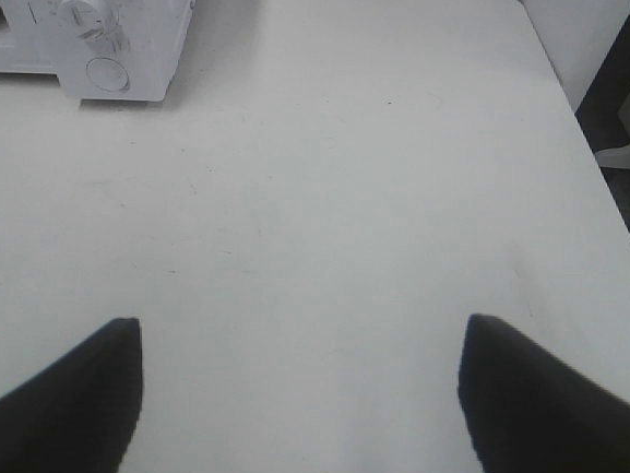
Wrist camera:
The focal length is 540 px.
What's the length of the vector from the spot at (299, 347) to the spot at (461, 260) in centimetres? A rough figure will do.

15cm

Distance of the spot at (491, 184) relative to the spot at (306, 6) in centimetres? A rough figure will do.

33cm

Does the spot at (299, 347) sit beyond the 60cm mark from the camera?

No

